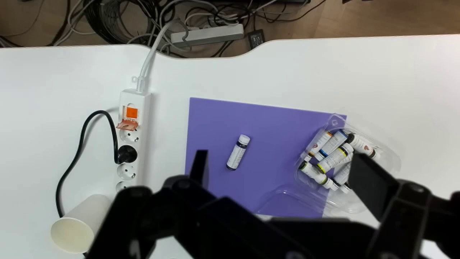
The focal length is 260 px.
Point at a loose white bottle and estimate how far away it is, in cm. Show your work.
Pixel: (238, 153)
Opposite edges: (230, 169), (246, 135)
Apparent span = √((246 - 230)² + (169 - 135)²) = 38 px
True span ≈ 8.1 cm
Depth = focal length × true span / apparent span = 260 × 8.1 / 38 = 55.4 cm
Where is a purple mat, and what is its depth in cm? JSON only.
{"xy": [219, 118], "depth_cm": 54.7}
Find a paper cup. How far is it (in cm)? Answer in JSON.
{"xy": [72, 233], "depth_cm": 51.0}
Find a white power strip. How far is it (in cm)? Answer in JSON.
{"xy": [143, 104], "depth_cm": 51.9}
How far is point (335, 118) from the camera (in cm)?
54.3
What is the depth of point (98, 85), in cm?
53.6
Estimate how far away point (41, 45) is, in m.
1.366
